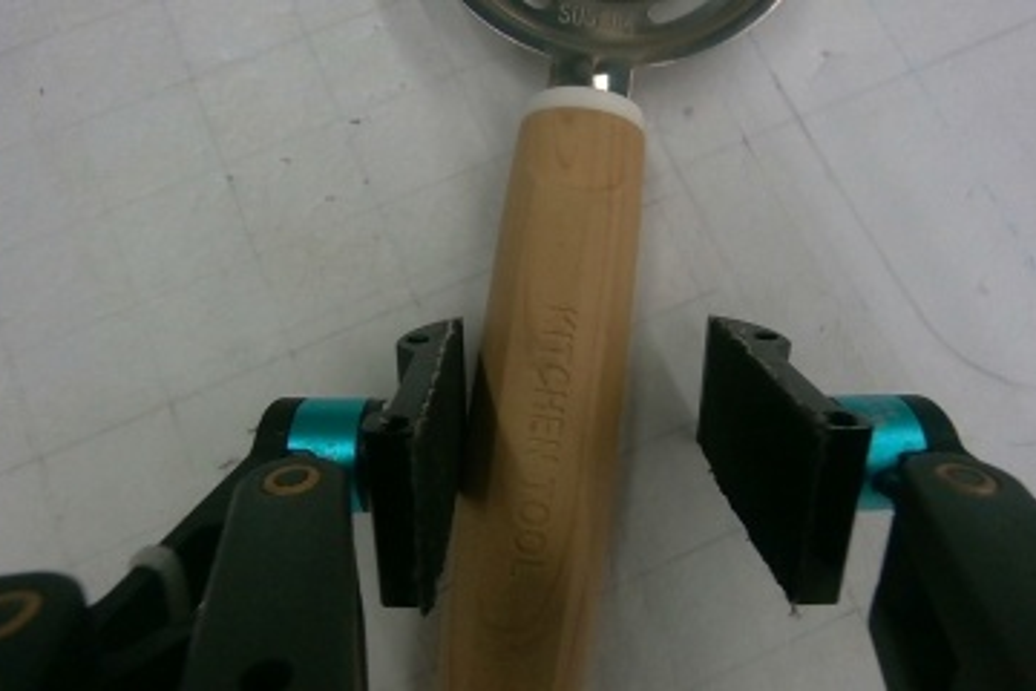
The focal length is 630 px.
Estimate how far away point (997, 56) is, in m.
0.12
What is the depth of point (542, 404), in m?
0.09
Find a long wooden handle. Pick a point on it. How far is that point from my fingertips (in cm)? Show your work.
Where the fingertips would meet: pixel (569, 381), depth ≈ 11.2 cm
Long wooden handle: pixel (536, 505), depth ≈ 9.0 cm
Forward = object depth − fingertip depth = 9.0 − 11.2 = -2.2 cm
Right of the fingertips ≈ -0.6 cm
Down from the fingertips ≈ 1.6 cm
Straight-line distance = √(forward² + right² + down²) = √((-2.2)² + (-0.6)² + 1.6²) = 2.8 cm
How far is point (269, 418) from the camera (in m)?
0.08
